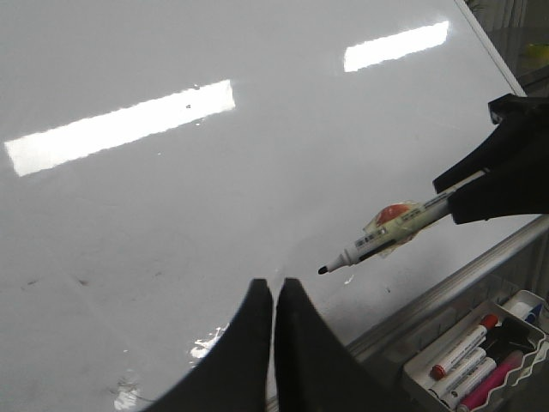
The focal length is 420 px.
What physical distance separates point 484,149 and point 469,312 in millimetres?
373

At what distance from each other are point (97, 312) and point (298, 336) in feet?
0.820

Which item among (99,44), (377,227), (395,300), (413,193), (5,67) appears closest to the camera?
(377,227)

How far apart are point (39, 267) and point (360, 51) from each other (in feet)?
1.276

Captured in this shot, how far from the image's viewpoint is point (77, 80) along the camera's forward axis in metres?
0.339

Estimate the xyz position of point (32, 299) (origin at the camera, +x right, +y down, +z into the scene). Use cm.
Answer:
(-15.9, 7.4, 27.8)

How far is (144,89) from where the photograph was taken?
0.360 m

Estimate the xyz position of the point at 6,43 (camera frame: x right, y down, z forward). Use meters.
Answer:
(-0.207, -0.110, 0.326)

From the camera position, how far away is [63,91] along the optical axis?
33.1 cm

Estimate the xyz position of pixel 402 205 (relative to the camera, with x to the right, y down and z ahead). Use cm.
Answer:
(9.0, 1.3, 29.6)

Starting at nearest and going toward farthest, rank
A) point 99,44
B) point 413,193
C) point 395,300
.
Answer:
point 99,44 → point 395,300 → point 413,193

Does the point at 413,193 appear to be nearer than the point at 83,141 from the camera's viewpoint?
No

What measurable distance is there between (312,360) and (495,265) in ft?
1.504

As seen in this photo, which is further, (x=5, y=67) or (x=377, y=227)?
(x=5, y=67)

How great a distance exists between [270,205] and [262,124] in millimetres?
80

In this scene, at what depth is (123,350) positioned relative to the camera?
289 mm

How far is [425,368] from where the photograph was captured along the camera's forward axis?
511 mm

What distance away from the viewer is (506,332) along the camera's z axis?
1.842ft

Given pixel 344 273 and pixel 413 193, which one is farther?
pixel 413 193

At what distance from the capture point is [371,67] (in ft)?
1.596

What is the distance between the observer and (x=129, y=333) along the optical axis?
29.4cm

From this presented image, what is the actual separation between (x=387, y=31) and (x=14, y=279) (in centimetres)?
46.6

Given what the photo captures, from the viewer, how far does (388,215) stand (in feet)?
0.967
